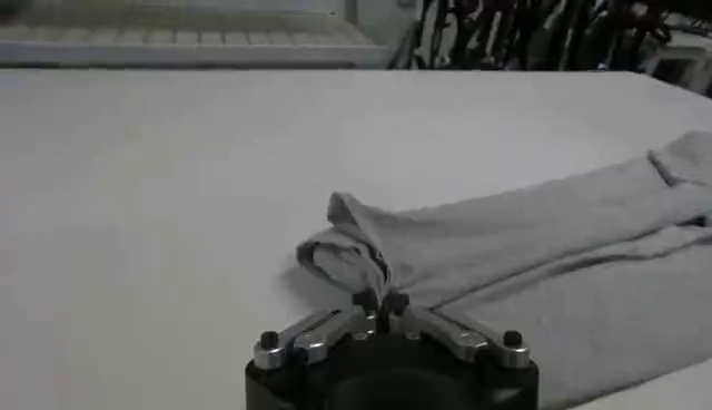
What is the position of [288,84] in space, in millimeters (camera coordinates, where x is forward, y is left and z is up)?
(550, 103, 188)

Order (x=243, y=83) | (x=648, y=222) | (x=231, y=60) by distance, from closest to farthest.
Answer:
(x=648, y=222) < (x=243, y=83) < (x=231, y=60)

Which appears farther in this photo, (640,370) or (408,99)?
(408,99)

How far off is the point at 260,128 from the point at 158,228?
189 millimetres

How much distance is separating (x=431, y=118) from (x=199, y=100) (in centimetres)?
30.6

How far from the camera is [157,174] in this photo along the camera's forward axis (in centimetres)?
33.6

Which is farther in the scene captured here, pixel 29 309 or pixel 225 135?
pixel 225 135

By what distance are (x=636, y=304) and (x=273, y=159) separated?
0.32 metres

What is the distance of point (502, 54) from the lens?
4.320 feet

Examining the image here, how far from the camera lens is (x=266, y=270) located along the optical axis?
0.26 meters

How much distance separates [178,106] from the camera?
45.4cm

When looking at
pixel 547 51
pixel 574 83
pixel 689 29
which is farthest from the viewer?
pixel 689 29

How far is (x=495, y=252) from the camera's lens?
0.27 meters

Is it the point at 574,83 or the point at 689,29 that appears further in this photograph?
the point at 689,29

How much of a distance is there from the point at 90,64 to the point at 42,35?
0.11 metres

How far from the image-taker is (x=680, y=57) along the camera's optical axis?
1.44 m

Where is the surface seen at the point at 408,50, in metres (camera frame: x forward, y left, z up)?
(1.325, -0.188, 0.575)

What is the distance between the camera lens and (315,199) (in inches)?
12.94

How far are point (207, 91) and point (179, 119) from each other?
9.1cm

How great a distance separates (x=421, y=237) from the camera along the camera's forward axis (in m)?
0.28

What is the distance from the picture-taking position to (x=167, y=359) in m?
0.20

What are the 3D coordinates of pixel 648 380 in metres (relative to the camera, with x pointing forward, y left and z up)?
(0.208, -0.166, -0.097)

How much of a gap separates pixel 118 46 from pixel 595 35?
147.0 centimetres
